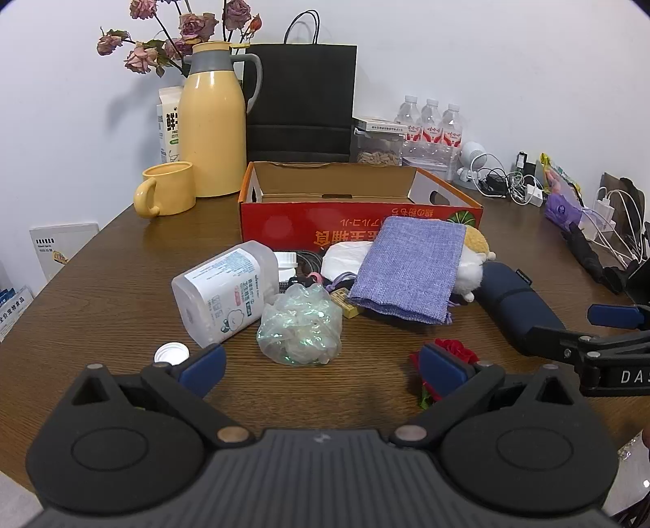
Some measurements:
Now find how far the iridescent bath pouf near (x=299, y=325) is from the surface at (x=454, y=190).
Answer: 36.3cm
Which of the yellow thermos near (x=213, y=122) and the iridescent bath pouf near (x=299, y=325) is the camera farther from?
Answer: the yellow thermos
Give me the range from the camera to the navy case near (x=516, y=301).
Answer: 26.3cm
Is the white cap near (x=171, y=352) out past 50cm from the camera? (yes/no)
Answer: no
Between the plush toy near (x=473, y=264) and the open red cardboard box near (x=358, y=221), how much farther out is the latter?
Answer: 7.5cm
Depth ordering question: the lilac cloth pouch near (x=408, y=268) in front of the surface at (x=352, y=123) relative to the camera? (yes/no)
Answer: yes
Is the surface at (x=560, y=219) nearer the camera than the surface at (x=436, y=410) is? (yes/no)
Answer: no
